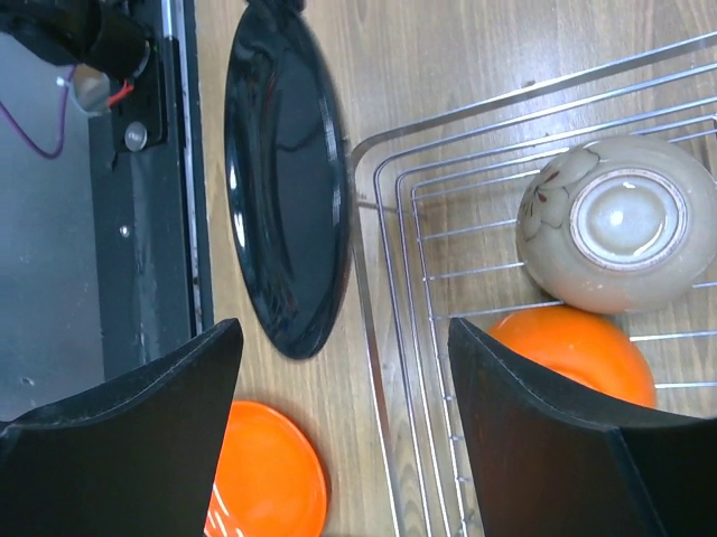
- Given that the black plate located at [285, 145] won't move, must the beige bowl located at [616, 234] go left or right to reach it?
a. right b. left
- b. left
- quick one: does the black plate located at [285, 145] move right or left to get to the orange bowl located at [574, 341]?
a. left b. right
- b. right
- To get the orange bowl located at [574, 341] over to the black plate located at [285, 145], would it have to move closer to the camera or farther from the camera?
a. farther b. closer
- b. closer
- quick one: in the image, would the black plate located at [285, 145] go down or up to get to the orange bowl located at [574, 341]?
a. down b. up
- a. down
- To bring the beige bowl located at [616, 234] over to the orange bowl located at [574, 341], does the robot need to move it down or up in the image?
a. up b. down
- b. down
